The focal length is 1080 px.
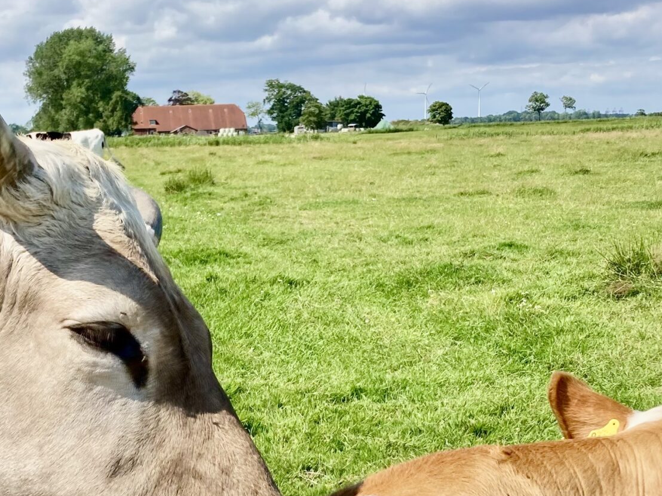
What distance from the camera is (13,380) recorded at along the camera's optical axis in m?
2.60

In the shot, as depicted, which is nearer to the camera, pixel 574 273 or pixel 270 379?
pixel 270 379

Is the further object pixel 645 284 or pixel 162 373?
pixel 645 284

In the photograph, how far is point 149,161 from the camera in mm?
33977

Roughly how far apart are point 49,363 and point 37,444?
0.67ft

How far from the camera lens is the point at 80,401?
2.58 m

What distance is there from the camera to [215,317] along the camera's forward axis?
1015 centimetres

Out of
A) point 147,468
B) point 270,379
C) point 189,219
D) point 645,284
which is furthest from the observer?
point 189,219

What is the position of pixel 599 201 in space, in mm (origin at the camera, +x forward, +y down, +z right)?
(18115, -704, 4286)

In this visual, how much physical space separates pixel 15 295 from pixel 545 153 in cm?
2936

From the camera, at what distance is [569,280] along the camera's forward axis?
11.2 meters

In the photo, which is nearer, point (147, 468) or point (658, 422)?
point (147, 468)

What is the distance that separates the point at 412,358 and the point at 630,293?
9.42ft

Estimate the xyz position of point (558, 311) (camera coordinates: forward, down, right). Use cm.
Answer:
(1000, 59, 204)

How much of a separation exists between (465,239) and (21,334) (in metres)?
11.9

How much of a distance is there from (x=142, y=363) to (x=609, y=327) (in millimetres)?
7309

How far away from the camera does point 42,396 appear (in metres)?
2.59

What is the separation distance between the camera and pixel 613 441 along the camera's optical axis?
3.58 meters

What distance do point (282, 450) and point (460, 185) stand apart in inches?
626

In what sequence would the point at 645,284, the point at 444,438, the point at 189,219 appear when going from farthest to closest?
the point at 189,219 > the point at 645,284 > the point at 444,438

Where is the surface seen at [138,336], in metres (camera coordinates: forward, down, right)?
(2.63, 0.22, -0.47)

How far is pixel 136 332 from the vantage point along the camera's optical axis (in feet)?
8.61

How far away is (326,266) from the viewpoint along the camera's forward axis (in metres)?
12.4
